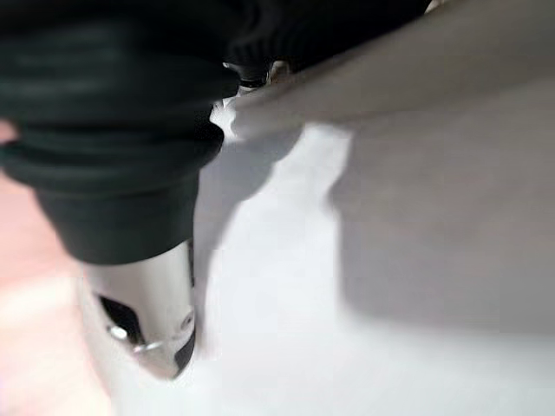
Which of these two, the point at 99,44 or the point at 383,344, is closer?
the point at 99,44

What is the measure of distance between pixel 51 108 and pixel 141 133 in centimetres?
1.8

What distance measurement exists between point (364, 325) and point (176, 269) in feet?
0.218

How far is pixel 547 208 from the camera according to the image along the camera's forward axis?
0.106 m

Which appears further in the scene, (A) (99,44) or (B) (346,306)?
(B) (346,306)

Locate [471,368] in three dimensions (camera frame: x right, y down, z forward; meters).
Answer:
(0.059, 0.042, 0.078)

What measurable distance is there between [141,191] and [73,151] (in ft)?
0.059

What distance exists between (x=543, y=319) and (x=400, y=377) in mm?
57

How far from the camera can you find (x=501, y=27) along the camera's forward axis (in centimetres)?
10.8

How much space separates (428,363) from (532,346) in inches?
1.99

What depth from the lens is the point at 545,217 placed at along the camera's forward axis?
0.106 m

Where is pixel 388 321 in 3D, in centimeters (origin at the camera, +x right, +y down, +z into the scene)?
(3.9, 3.1, 8.6)

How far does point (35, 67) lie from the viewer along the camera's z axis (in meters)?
0.054

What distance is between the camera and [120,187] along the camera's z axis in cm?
7.2

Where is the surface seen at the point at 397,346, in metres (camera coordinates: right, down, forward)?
(0.040, 0.037, 0.082)

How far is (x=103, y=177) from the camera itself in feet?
0.226

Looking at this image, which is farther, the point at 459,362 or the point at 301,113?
the point at 301,113

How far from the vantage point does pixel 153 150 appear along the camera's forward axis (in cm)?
7.1

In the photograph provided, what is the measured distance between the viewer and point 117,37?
2.63 inches

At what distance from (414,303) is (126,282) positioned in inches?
3.67

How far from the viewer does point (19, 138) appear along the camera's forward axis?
0.069 m
